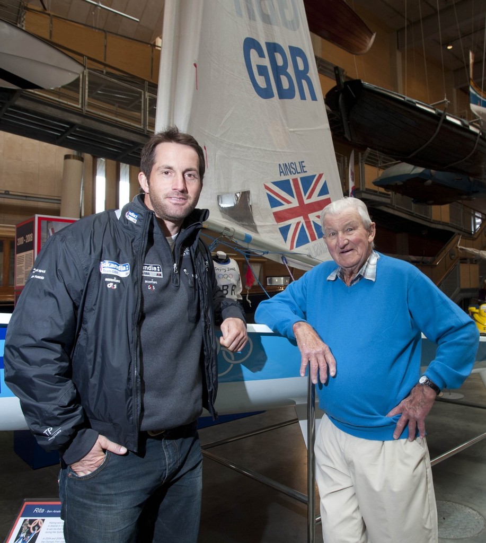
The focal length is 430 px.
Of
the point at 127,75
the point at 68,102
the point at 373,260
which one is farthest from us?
the point at 127,75

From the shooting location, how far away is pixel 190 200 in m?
1.10

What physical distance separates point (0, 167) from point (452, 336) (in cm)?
891

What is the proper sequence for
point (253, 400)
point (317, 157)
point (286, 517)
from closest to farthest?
point (253, 400)
point (286, 517)
point (317, 157)

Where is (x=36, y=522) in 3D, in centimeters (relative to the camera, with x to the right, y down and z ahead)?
(-63, 77, 131)

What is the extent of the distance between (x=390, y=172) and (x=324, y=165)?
7.68 metres

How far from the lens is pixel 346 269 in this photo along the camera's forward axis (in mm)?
1299

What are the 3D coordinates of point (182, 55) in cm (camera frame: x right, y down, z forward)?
(-34, -119, 236)

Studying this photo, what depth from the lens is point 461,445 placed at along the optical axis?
240 cm

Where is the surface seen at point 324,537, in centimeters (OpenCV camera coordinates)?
(24, 78, 125)

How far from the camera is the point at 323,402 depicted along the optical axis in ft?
4.23

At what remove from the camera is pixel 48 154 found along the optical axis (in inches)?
346

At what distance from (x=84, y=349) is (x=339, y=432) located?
2.53 ft

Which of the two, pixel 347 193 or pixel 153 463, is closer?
pixel 153 463

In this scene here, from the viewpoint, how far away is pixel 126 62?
29.8 ft

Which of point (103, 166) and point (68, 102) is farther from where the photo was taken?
point (103, 166)

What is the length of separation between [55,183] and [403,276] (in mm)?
8923

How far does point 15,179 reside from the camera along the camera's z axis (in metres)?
8.29

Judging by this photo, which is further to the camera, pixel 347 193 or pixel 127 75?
pixel 347 193

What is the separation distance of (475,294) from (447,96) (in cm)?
846

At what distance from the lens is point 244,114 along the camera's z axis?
270 centimetres

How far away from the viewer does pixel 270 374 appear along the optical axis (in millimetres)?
1642

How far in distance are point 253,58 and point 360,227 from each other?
2.04 m
